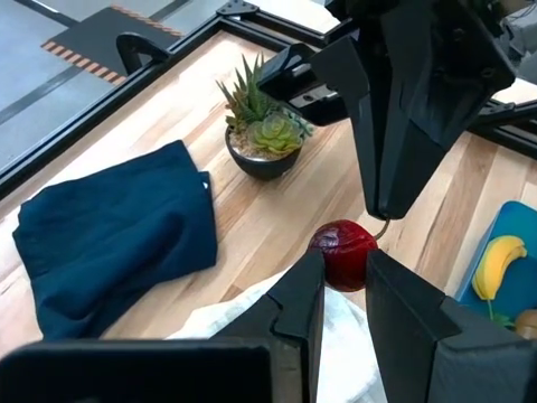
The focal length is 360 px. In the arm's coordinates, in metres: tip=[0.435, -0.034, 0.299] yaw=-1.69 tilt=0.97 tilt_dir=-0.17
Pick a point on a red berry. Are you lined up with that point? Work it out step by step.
Red berry: pixel (344, 252)
Where the gripper would land if it went straight down: (350, 268)
Offset right in the image: about -0.002 m
Offset up in the image: about 0.003 m
Image right, in the arm's axes = (cos(yaw), sin(yaw)) = (cos(-1.69), sin(-1.69)) = (-0.119, -0.993)
Image up, in the arm's axes = (-sin(yaw), cos(yaw)) = (0.993, -0.119)
Move = offset right * image right + offset up * image up = -0.002 * (-0.119, -0.993) + 0.003 * (0.993, -0.119) = (0.003, 0.002) m
Target = tip + move = (0.435, -0.034) + (0.003, 0.002) = (0.438, -0.032) m
Distance to move = sqrt(0.003^2 + 0.002^2) = 0.004 m
Lined up (within 0.02 m)? 0.004 < 0.02, so yes
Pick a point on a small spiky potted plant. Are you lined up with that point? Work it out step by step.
Small spiky potted plant: pixel (261, 123)
Where the gripper would land if it went straight down: (350, 268)
Offset right in the image: about -0.066 m
Offset up in the image: about 0.302 m
Image right, in the arm's axes = (cos(yaw), sin(yaw)) = (cos(-1.69), sin(-1.69)) = (-0.119, -0.993)
Image up, in the arm's axes = (-sin(yaw), cos(yaw)) = (0.993, -0.119)
Move = offset right * image right + offset up * image up = -0.066 * (-0.119, -0.993) + 0.302 * (0.993, -0.119) = (0.308, 0.030) m
Target = tip + move = (0.435, -0.034) + (0.308, 0.030) = (0.743, -0.004) m
Distance to move = sqrt(0.308^2 + 0.030^2) = 0.309 m
Lined up (within 0.02 m)? 0.309 >= 0.02, so no
